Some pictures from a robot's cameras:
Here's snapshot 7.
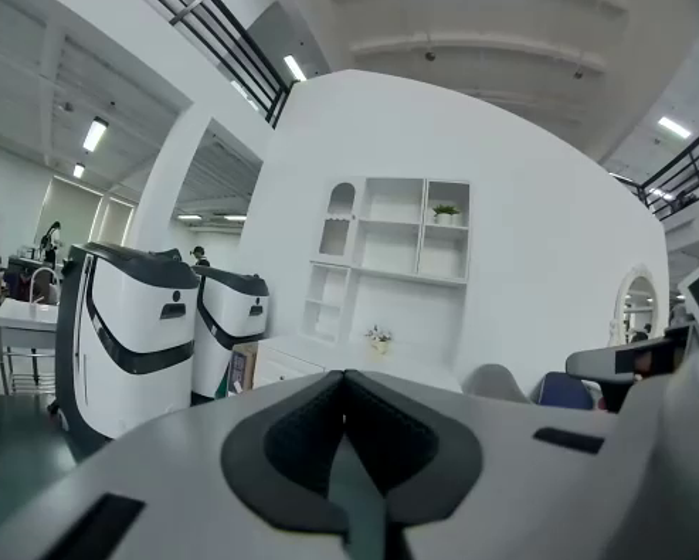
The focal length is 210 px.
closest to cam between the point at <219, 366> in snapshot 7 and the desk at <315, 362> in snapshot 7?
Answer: the desk at <315, 362> in snapshot 7
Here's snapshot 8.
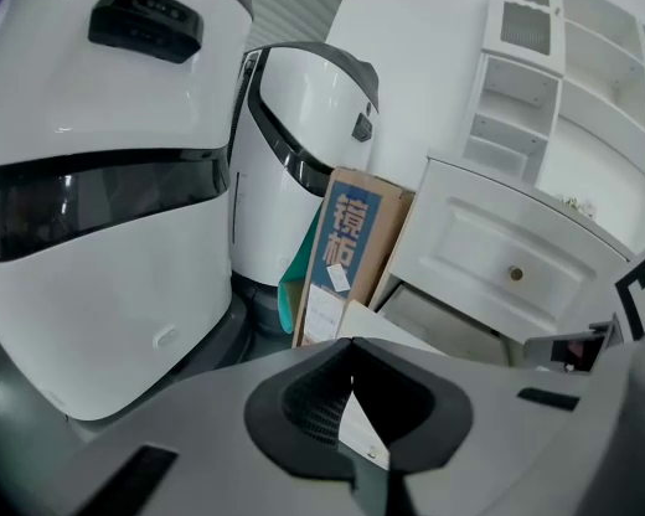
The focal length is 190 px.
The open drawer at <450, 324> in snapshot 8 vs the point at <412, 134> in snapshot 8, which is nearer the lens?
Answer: the open drawer at <450, 324> in snapshot 8
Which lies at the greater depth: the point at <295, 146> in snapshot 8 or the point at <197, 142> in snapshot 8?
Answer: the point at <295, 146> in snapshot 8
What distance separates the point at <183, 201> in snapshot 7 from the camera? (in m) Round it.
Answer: around 4.18 m
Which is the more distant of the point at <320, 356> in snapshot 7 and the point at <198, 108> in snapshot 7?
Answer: the point at <198, 108> in snapshot 7
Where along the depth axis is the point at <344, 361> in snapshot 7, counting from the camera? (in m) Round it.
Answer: around 1.04 m
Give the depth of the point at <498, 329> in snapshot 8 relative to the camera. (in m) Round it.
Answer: around 0.23 m
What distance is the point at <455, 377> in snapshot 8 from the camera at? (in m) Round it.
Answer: around 0.06 m
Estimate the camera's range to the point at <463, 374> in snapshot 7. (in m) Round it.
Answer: around 1.22 m
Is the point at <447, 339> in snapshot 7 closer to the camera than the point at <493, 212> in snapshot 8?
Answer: no
